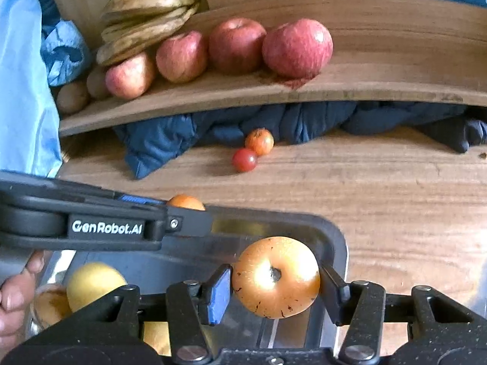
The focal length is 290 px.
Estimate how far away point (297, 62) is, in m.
0.240
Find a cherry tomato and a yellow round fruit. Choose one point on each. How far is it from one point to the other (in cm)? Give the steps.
Cherry tomato: at (244, 160), depth: about 28.0 cm
Yellow round fruit: at (93, 281), depth: about 18.0 cm
Gap in the image plane: about 14.9 cm
Depth gap = 28.0 - 18.0 = 10.0 cm
Straight-line distance = sqrt(gap in the image plane^2 + depth gap^2) = sqrt(14.9^2 + 10.0^2) = 17.9 cm
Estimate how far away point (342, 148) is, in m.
0.289
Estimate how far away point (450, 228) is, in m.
0.209
